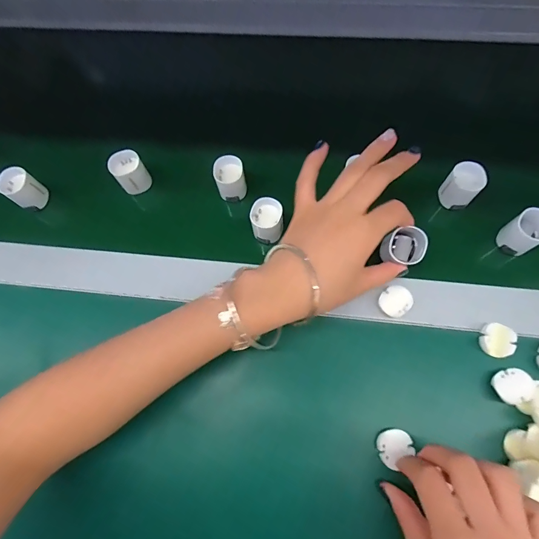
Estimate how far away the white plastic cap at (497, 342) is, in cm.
28.8
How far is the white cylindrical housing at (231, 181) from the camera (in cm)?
35.0
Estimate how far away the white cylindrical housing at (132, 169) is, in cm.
36.0
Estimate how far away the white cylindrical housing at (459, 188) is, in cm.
33.1
